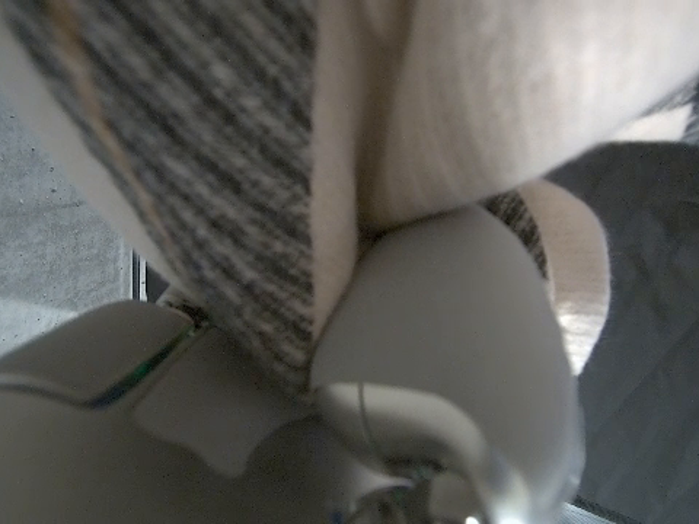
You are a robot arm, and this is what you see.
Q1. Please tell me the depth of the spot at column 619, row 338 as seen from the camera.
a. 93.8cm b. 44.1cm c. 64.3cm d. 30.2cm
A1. c

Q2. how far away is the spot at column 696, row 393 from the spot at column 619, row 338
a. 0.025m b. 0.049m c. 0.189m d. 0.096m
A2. c

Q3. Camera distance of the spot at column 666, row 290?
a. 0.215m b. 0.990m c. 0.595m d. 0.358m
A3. c

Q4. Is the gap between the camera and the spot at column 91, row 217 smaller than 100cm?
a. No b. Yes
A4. b

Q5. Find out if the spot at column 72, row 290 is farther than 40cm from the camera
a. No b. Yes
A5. b

